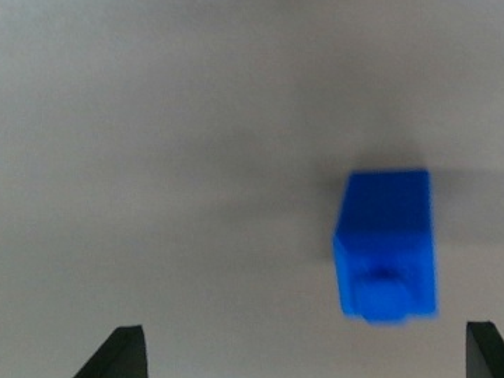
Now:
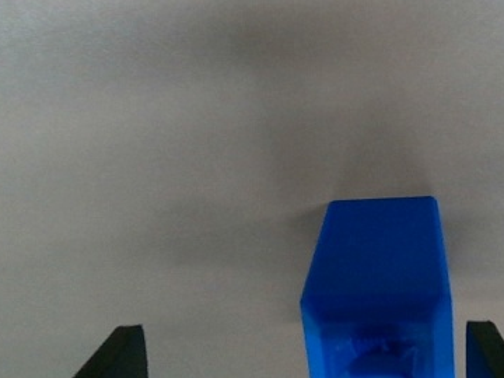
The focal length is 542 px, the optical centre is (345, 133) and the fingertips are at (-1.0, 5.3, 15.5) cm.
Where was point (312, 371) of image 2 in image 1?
[340, 286]
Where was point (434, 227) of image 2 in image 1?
[425, 195]
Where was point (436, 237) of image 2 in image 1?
[427, 202]
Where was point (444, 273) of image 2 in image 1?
[432, 228]
